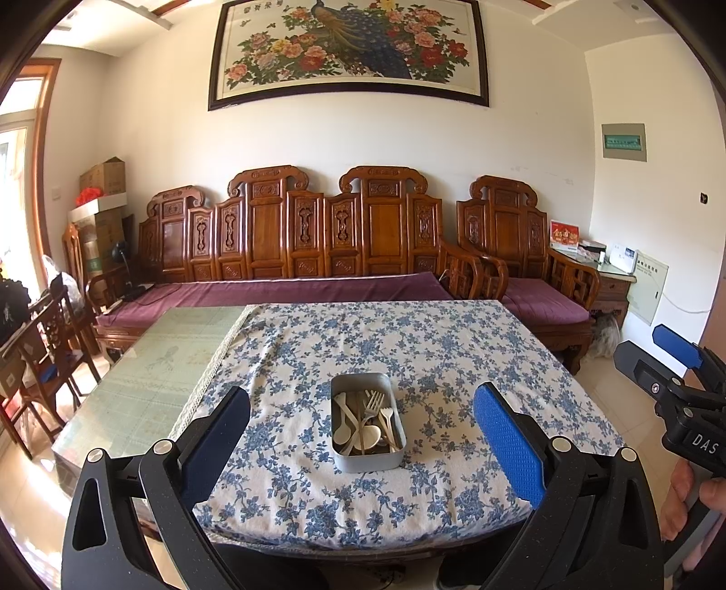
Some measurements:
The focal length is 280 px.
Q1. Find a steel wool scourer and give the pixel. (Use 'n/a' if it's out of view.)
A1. n/a

Q2. Give the pixel coordinates of the flowered tablecloth. (Use 'n/a' if it's out of view.)
A2. (409, 345)

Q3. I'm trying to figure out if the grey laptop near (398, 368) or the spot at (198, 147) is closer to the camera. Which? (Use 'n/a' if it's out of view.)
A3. n/a

Q4. Estimate the camera's range to the utensils near (369, 413). (Use 'n/a' if it's out of view.)
A4. I'd estimate 0.52m.

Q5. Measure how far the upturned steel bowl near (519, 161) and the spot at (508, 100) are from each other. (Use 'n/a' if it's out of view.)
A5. n/a

Q6. Find a grey metal tin. Give the pixel, then the depth in m. (Use 'n/a' if it's out of view.)
A6. (366, 461), 0.40m

Q7. Please give distance of the spot at (566, 290) from the spot at (598, 326).
A7. It's about 0.42m.

